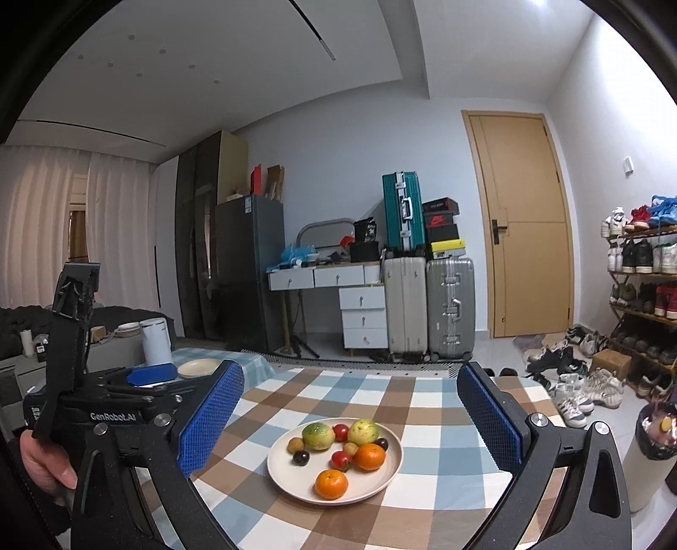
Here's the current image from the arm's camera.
Measured from the camera, the farther of the green-orange citrus at x=318, y=436 and the spot at x=188, y=339 is the spot at x=188, y=339.
Measured from the camera, the farther of the spot at x=199, y=153 and the yellow-green guava at x=363, y=430 is the spot at x=199, y=153.
Measured from the camera, the farther of the spot at x=231, y=496 and the spot at x=148, y=213 is the spot at x=148, y=213.
The spot at x=293, y=230 sits 8.4 feet from the camera.
The spot at x=362, y=180 sits 7.6 feet from the camera.
A straight line from the green-orange citrus at x=318, y=436 to the yellow-green guava at x=363, y=430 would be 0.2 feet long.
The range from the camera to the spot at x=525, y=135 is 5.8 feet.
